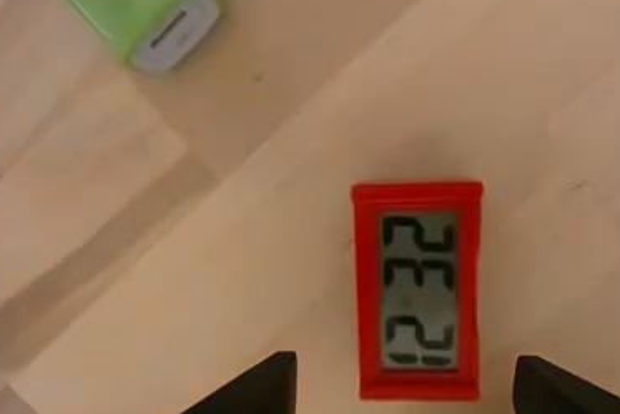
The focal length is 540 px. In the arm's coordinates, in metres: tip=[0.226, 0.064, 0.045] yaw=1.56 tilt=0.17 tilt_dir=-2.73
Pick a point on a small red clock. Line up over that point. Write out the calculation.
Small red clock: pixel (418, 290)
Going straight down, the gripper lands at: (401, 319)
Error right in the image ≈ 0.004 m
Error up in the image ≈ 0.009 m
Image right, in the arm's axes = (cos(yaw), sin(yaw)) = (cos(1.56), sin(1.56)) = (0.011, 1.000)
Image up, in the arm's axes = (-sin(yaw), cos(yaw)) = (-1.000, 0.011)
Move = error right × image right + error up × image up = 0.004 × (0.011, 1.000) + 0.009 × (-1.000, 0.011) = (-0.009, 0.004) m
New position = tip + move = (0.226, 0.064) + (-0.009, 0.004) = (0.217, 0.068) m
Length of the move = √((-0.009)² + 0.004²) = 0.010 m
Lined up before the move (within 0.02 m)? 0.010 < 0.02, so yes
